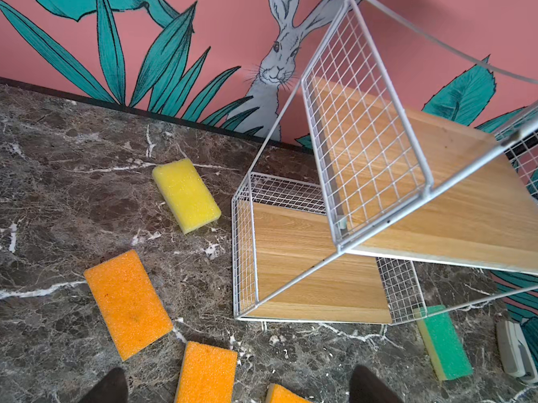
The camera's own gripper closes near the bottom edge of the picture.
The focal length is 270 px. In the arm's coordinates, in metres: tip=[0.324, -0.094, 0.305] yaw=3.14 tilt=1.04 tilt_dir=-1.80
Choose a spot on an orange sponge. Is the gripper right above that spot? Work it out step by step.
Orange sponge: pixel (138, 322)
Where the gripper would land: (153, 392)
Offset right in the picture ≈ -0.031 m
Offset up in the picture ≈ 0.072 m
Picture right, in the arm's axes = (cos(yaw), sin(yaw)) = (cos(3.14), sin(3.14)) = (-1.000, 0.002)
Picture up, in the arm's axes = (-sin(yaw), cos(yaw)) = (-0.002, -1.000)
Move = offset right × picture right + offset up × picture up = -0.031 × (-1.000, 0.002) + 0.072 × (-0.002, -1.000) = (0.031, -0.072) m
Goal = tip + move = (0.324, -0.094) + (0.031, -0.072) = (0.355, -0.166) m
Distance to move = √(0.031² + (-0.072)²) = 0.078 m
Lined up (within 0.02 m)? 0.078 ≥ 0.02, so no
